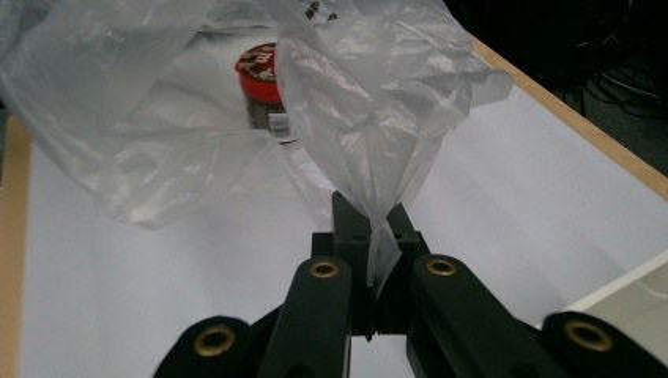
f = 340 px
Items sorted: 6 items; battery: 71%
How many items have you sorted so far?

6 items

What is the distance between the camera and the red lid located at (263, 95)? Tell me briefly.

Its depth is about 289 mm.

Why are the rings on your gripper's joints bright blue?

They aren't blue; they're brass-coloured.

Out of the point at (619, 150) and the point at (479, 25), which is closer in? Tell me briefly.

The point at (619, 150) sits closer.

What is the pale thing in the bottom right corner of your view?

Part of a white tray or box.

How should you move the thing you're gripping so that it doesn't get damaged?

Lift it gently, without tearing it.

